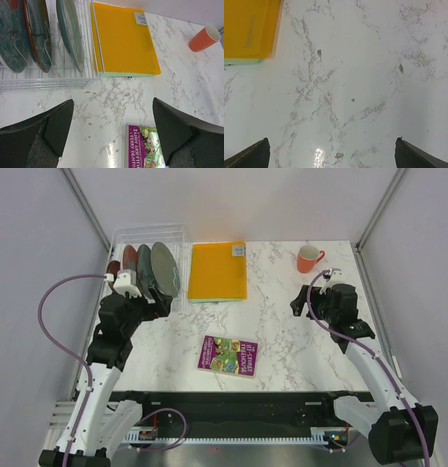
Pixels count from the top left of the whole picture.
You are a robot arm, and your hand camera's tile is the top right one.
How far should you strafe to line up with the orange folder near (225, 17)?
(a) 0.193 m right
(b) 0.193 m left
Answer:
b
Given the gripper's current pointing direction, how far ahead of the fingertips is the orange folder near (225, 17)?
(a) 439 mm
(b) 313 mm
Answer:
b
